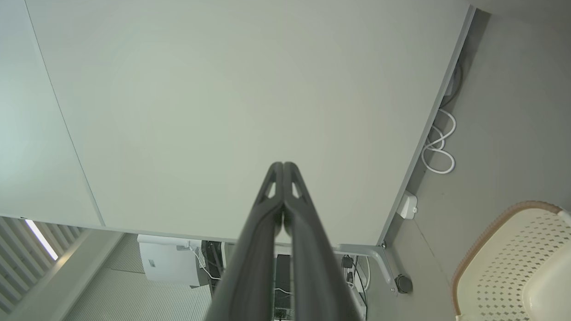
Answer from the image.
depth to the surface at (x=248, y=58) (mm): 599
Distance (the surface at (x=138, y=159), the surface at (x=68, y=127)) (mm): 236
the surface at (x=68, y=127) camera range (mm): 706
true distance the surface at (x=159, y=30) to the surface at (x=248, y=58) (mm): 236
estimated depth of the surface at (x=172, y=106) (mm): 669
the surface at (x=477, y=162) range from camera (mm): 582
